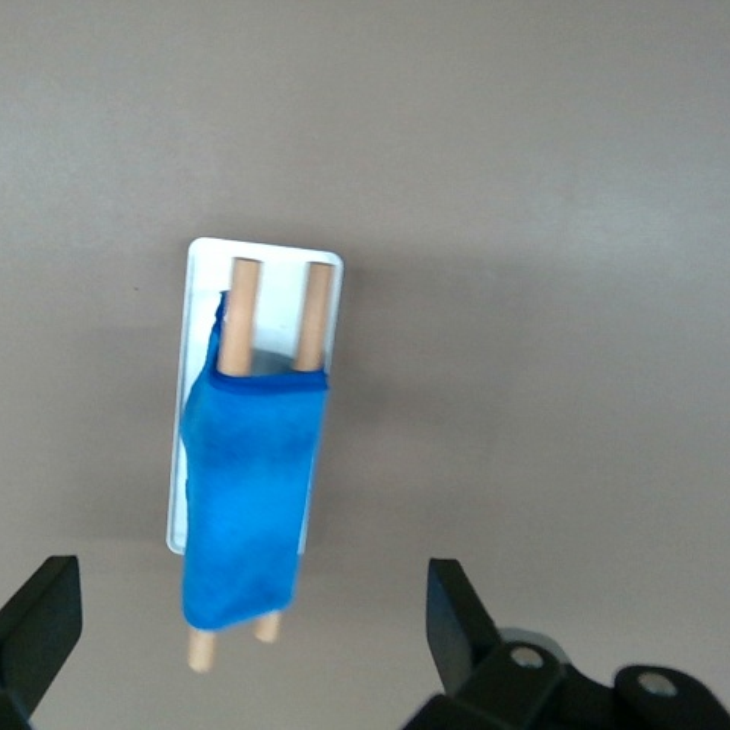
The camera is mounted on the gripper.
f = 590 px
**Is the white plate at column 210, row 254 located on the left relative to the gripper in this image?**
yes

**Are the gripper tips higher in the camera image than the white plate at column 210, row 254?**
no

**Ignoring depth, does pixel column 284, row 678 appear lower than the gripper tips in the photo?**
yes

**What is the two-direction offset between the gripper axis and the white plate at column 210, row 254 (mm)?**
46 to the left / 121 up

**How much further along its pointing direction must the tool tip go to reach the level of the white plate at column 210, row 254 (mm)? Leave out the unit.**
258

